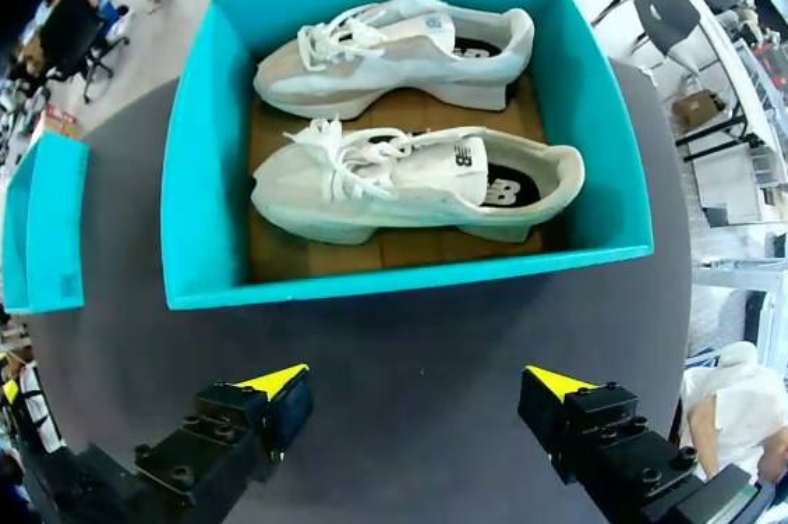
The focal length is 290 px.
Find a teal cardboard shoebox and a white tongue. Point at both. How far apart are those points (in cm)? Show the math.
Teal cardboard shoebox: pixel (219, 241), depth ≈ 22.5 cm
White tongue: pixel (455, 166), depth ≈ 19.7 cm
Offset across the image ≈ 21.3 cm
Depth offset = 22.5 - 19.7 = 2.8 cm
Straight-line distance = √(offset across the image² + depth offset²) = √(21.3² + 2.8²) = 21.5 cm
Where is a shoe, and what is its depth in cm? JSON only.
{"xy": [367, 46], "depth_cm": 19.4}
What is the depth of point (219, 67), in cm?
19.3
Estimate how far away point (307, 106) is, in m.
0.25
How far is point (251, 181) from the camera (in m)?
0.28
